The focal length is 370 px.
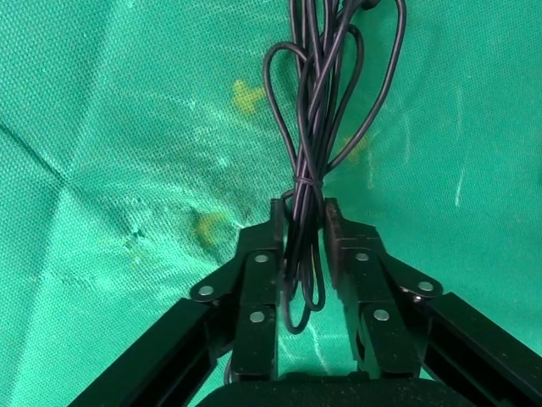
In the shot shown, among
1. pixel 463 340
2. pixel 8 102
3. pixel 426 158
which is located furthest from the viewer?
pixel 426 158

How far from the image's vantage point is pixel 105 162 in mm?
151

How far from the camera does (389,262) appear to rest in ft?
0.36

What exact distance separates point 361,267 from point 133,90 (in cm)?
10.9

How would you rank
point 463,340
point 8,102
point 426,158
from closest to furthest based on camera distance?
point 463,340, point 8,102, point 426,158

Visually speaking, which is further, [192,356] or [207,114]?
[207,114]

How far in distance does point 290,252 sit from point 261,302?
5.4cm

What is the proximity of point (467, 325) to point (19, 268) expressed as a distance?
17.0cm

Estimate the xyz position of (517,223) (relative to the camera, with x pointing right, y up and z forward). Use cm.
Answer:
(15.3, -1.2, 22.3)

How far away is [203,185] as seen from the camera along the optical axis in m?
0.16

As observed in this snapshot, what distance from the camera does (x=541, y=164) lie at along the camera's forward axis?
21.2cm

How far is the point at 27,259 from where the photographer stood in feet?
0.52

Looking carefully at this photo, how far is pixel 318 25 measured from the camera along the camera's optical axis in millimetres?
137

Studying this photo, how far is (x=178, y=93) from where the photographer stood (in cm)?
15.0

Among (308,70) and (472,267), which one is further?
(472,267)

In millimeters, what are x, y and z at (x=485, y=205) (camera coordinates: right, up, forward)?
(126, -1, 212)

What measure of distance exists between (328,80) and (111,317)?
0.475 feet

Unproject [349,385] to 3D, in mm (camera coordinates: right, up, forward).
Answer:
(14, -32, 64)

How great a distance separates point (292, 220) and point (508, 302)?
0.641ft

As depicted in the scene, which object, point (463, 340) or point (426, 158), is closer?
point (463, 340)

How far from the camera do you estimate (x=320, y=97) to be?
5.23 inches

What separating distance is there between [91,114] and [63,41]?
0.087 feet

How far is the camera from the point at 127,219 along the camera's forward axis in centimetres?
16.2
